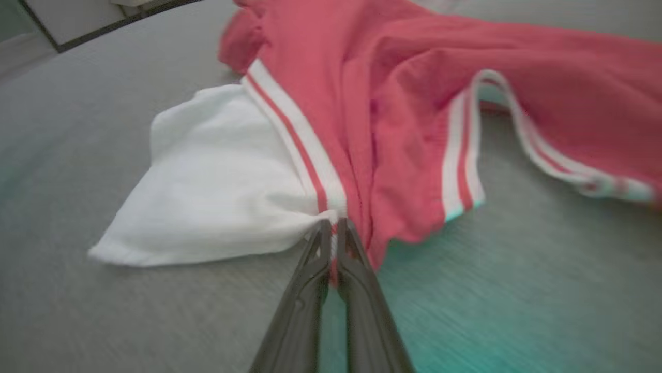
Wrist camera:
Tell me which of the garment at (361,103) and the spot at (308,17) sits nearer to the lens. the garment at (361,103)
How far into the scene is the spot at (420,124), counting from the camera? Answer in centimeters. ~13.0 centimeters
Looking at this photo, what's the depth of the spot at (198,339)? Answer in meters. ~0.100 meters
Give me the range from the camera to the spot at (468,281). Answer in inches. ~3.8 inches
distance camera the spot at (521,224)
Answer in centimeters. ~10.8 centimeters
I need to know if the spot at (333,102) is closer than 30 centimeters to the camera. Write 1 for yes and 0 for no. 1
